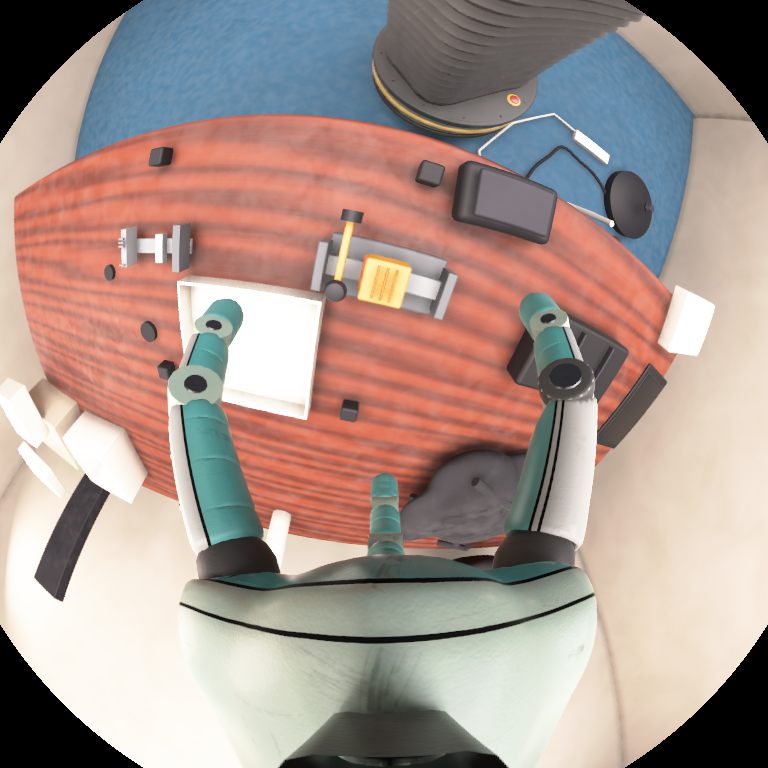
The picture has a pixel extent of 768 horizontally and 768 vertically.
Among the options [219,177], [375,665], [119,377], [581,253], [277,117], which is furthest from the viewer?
[119,377]

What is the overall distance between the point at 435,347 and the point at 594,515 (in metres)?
1.733

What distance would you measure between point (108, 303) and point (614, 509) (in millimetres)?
2238

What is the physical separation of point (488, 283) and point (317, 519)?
733mm

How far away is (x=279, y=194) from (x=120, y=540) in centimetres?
147.9

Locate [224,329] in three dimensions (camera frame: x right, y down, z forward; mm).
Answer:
(-61, -21, 90)

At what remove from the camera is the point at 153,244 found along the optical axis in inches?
10.59

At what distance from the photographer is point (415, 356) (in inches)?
16.18

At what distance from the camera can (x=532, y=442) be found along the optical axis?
2.46 inches

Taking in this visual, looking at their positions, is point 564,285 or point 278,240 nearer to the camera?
point 278,240

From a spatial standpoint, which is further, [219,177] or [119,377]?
[119,377]

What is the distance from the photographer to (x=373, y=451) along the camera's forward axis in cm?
53.3

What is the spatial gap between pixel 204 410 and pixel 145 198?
46.7 cm

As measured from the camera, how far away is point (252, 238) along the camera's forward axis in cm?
30.0

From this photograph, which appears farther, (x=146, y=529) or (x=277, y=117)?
(x=146, y=529)

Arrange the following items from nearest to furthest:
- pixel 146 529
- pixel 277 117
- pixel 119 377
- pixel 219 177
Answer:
pixel 277 117
pixel 219 177
pixel 119 377
pixel 146 529

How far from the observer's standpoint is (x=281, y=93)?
0.574 meters

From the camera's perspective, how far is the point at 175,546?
795mm

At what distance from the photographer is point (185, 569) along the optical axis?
738mm

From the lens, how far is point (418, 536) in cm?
53.6

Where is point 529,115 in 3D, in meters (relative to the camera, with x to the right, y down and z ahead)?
(0.600, -1.108, 0.613)

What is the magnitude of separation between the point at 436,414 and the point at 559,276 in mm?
313

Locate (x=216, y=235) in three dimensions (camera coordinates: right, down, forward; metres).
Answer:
(-0.233, -0.207, 0.291)
